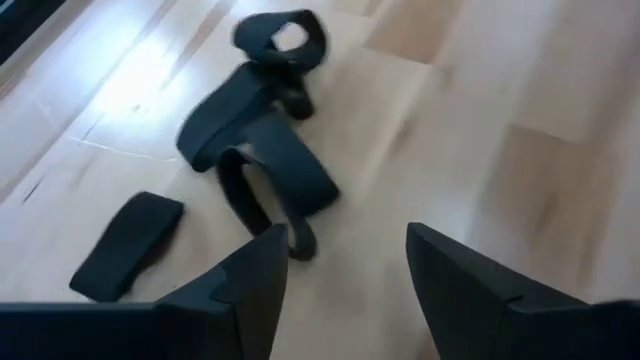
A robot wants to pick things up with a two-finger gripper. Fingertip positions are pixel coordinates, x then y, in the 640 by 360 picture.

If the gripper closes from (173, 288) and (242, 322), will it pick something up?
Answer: No

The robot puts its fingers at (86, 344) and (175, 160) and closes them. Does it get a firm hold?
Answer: Yes

